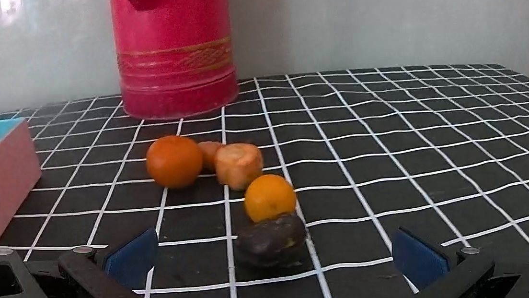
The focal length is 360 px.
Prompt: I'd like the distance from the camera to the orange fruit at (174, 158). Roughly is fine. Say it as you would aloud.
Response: Twenty-four centimetres.

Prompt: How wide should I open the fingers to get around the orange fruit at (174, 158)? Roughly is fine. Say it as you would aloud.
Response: Four centimetres.

